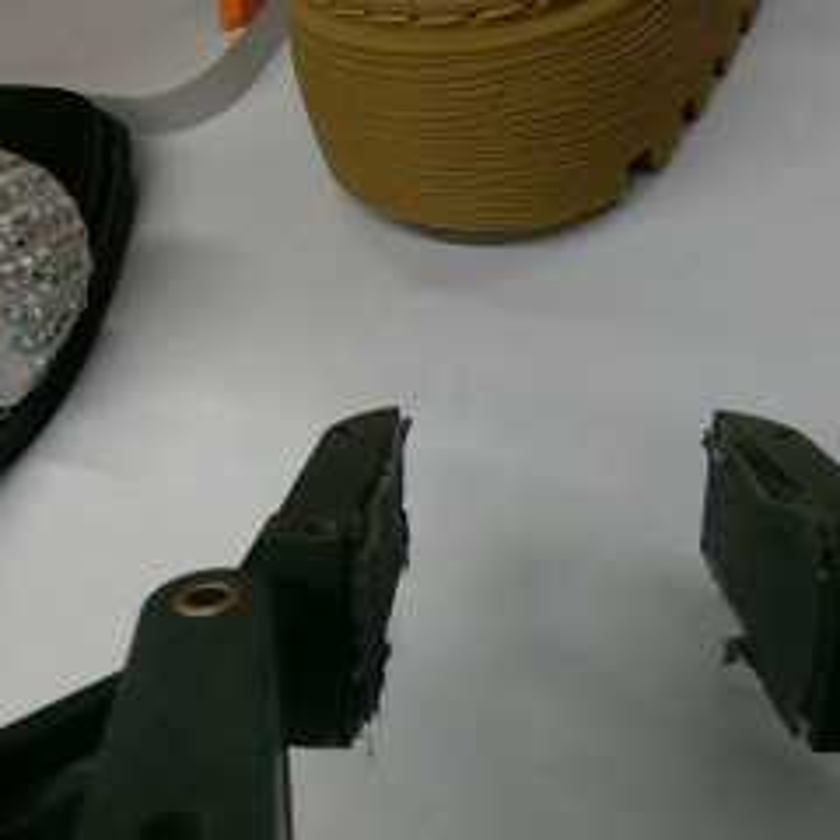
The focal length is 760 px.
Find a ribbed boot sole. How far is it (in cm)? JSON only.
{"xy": [491, 110], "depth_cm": 13.6}
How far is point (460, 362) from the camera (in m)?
0.150
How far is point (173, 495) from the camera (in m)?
0.147
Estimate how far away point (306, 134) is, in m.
0.200
